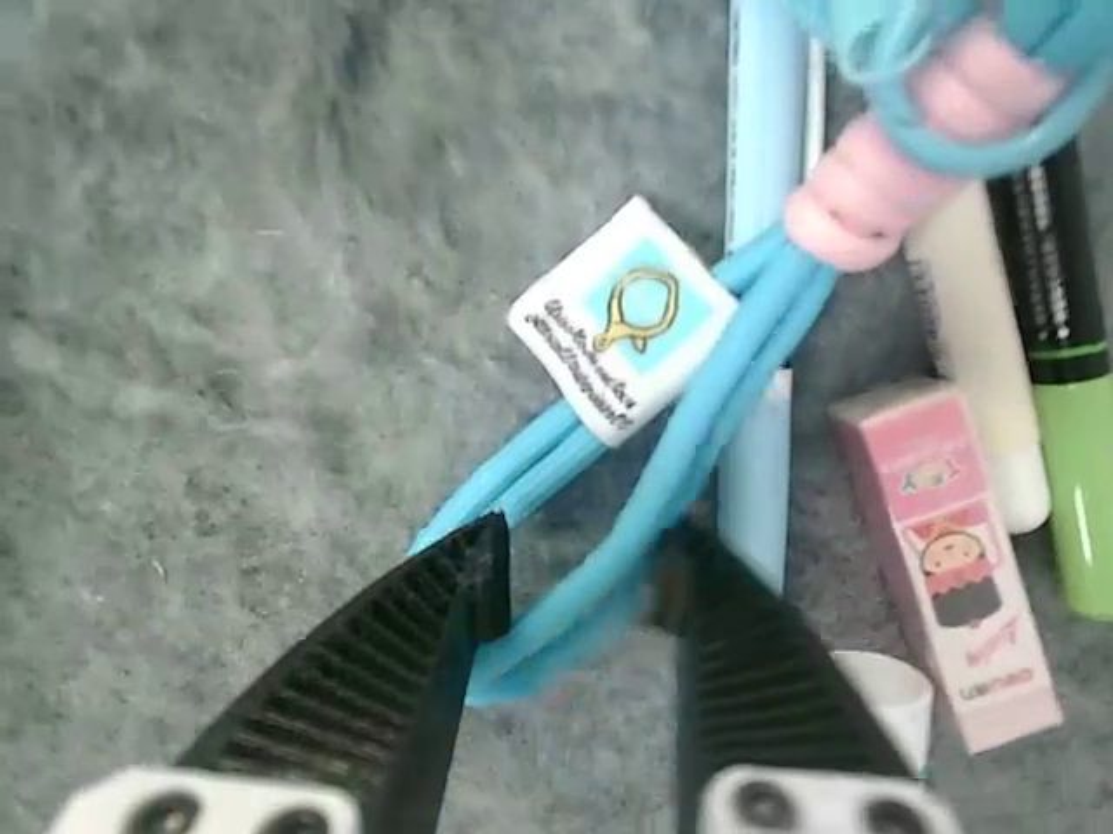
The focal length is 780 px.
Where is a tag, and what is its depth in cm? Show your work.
Pixel: (628, 313)
Endpoints: (557, 382), (698, 258)
Apparent size = √((698 - 557)² + (382 - 258)²) = 188 px
Real size ≈ 2.9 cm
Depth = focal length · real size / apparent size = 780 · 2.9 / 188 = 12.0 cm
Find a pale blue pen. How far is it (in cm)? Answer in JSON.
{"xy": [774, 99], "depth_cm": 11.7}
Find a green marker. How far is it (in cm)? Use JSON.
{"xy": [1040, 218], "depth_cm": 11.7}
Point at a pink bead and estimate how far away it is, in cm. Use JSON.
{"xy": [979, 91], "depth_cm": 8.3}
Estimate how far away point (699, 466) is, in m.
0.121
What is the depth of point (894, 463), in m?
0.115
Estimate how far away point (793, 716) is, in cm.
8.8
